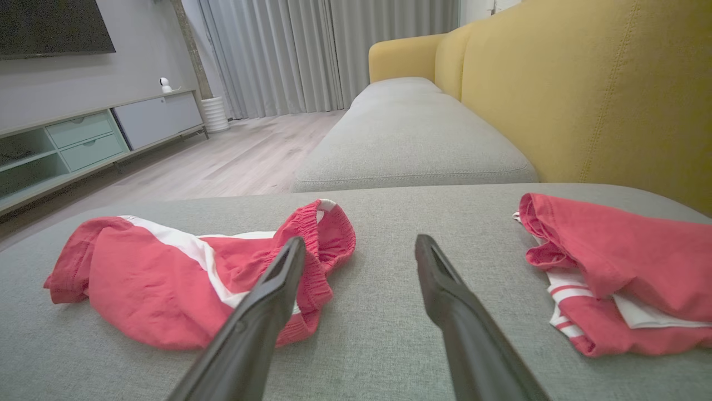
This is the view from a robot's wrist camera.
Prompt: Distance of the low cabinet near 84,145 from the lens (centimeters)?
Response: 168.5

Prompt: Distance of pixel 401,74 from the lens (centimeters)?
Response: 248.6

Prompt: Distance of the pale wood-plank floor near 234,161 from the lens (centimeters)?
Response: 200.2

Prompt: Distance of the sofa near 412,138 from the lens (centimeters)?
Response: 67.7

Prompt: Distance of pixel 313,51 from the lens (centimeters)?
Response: 325.7

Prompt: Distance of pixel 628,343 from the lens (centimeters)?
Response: 15.9

